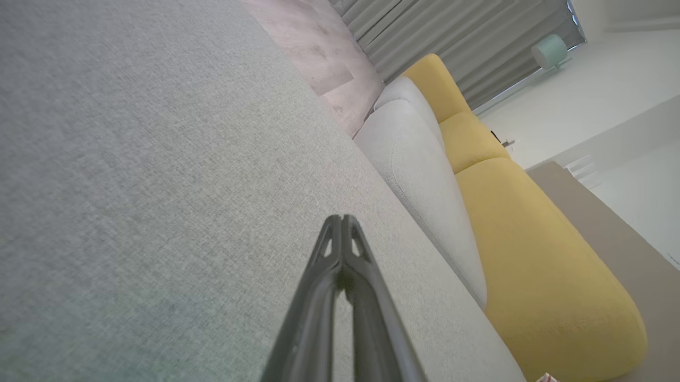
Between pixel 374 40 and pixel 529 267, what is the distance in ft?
10.494

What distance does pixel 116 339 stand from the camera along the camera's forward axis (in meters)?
0.093

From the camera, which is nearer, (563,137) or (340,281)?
(340,281)

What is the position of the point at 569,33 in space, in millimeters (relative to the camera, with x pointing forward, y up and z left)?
(2692, 1865, -2532)

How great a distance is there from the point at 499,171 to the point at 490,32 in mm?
2454

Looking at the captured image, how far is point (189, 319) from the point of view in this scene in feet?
0.371

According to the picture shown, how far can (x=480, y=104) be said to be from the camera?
3.233 meters

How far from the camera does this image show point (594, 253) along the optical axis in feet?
2.577

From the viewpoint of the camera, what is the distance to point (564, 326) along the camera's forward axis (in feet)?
2.156

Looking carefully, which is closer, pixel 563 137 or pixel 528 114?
pixel 563 137

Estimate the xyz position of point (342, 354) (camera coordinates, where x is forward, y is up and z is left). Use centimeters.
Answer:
(16.7, -9.9, -0.2)

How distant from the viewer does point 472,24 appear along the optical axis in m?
2.847

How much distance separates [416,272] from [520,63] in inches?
146.54

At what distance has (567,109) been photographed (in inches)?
75.99

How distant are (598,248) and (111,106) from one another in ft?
4.994

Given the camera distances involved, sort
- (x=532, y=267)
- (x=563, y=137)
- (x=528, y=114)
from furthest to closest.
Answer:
(x=528, y=114) > (x=563, y=137) > (x=532, y=267)

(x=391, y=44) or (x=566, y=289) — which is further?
(x=391, y=44)

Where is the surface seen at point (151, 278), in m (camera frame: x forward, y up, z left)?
(0.109, -0.033, 0.081)

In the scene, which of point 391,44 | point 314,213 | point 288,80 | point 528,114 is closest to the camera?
point 314,213

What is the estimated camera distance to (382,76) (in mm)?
3319

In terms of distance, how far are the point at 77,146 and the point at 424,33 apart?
3663mm

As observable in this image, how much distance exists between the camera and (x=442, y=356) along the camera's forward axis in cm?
26.1

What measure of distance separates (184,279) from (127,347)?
3.2cm
